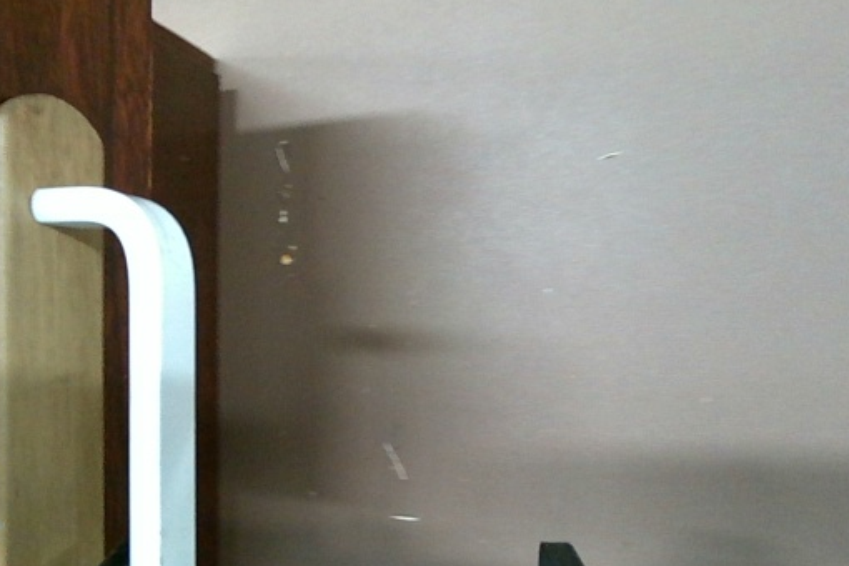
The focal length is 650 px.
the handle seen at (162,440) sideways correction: 0.04 meters left.
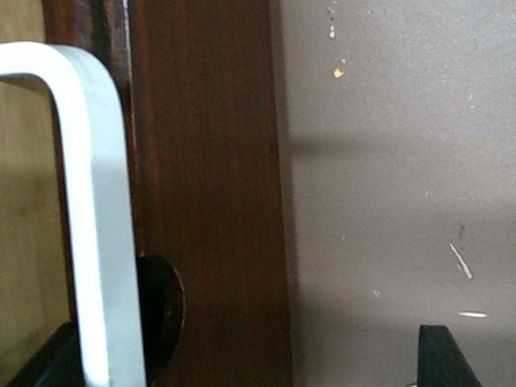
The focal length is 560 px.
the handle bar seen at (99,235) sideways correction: 0.03 meters left.
